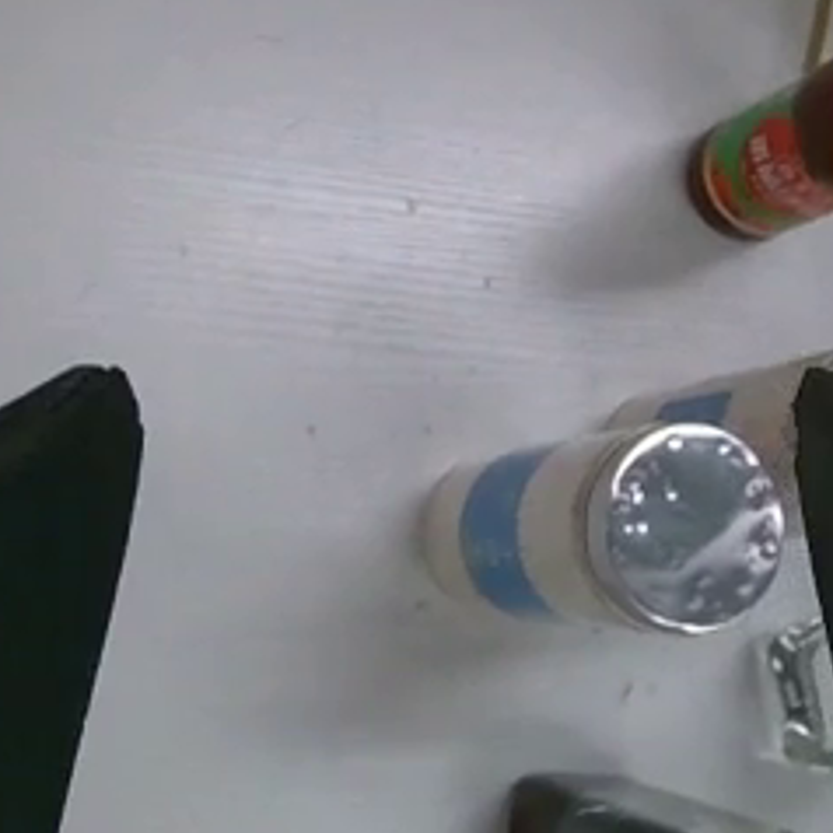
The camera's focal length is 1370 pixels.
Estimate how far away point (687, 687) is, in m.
0.53
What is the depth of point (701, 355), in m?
0.56
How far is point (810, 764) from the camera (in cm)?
54.0
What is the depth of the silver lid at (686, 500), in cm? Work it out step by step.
Physical size ≈ 5.6 cm
Endpoints: (686, 425), (686, 631)
Apparent size = 631 - 425 = 206 px
Distance = focal length · physical size / apparent size = 1370 · 5.6 / 206 = 37.2 cm
